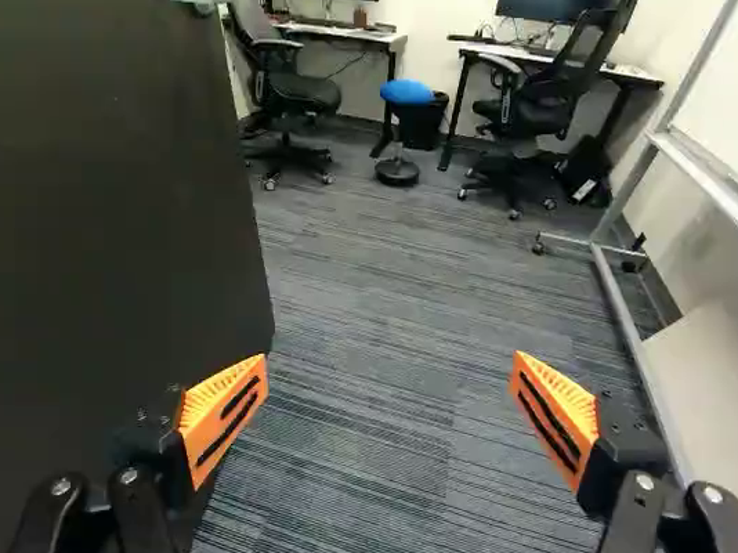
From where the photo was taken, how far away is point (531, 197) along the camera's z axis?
230.5cm

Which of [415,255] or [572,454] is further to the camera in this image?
[415,255]

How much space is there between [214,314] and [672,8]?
317.4 centimetres

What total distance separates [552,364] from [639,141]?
5.734 ft

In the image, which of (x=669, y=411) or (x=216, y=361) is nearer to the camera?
(x=216, y=361)

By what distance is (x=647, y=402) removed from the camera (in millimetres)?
1126

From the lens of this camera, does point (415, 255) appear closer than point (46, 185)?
No

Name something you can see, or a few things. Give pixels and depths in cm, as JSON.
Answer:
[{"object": "flat dark door", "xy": [87, 216], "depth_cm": 41.5}]

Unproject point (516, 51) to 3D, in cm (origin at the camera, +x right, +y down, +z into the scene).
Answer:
(94.8, -144.5, 211.7)

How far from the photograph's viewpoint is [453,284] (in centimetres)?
154.7

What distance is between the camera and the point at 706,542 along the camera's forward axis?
8.2 cm

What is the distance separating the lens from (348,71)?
2.808 metres

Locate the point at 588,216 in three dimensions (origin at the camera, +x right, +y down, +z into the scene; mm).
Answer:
(1462, -401, 2149)

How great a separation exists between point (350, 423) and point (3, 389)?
841 millimetres

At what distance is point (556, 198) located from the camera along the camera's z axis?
232.4 cm

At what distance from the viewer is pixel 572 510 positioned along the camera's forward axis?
0.863 m

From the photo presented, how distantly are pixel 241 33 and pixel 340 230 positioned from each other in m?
1.090

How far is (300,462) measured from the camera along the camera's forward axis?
0.926 m
